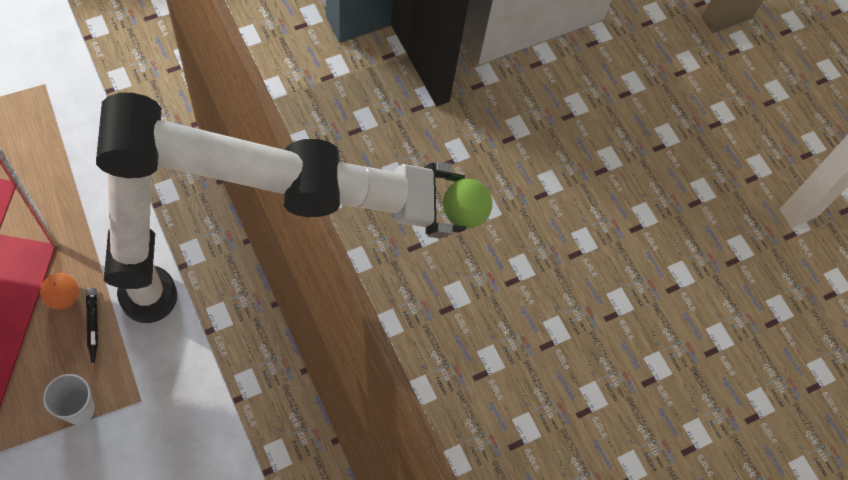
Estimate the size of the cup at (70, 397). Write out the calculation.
Physical size ≈ 8.0 cm
Edges: (46, 387), (94, 407)
Size in the image = sqrt((94 - 46)^2 + (407 - 387)^2) = 52 px
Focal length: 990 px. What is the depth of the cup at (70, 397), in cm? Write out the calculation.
Depth = focal length * physical size / size in the image = 990 * 8.0 / 52 = 152.3 cm
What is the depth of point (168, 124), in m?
1.22
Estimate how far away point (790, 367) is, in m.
2.70
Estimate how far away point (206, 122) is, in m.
2.59
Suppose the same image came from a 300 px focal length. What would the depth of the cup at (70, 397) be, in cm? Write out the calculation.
Depth = focal length * physical size / size in the image = 300 * 8.0 / 52 = 46.2 cm
